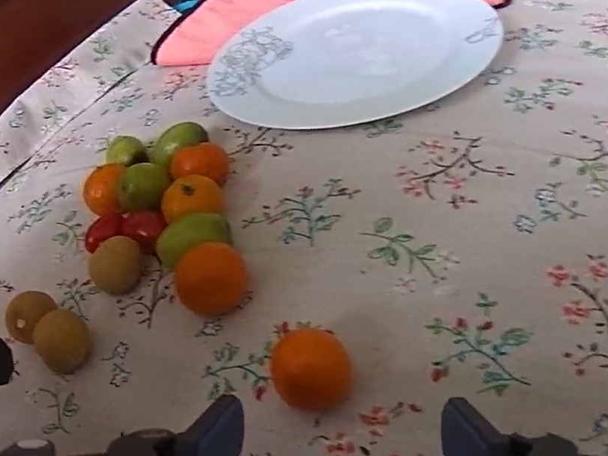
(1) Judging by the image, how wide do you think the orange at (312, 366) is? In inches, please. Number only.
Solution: 1.1
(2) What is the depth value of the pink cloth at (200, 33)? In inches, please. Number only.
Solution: 16.7
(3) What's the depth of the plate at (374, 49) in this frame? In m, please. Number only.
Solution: 0.363
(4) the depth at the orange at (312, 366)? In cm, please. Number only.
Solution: 18.6
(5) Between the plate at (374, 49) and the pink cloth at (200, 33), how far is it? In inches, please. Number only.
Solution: 6.3
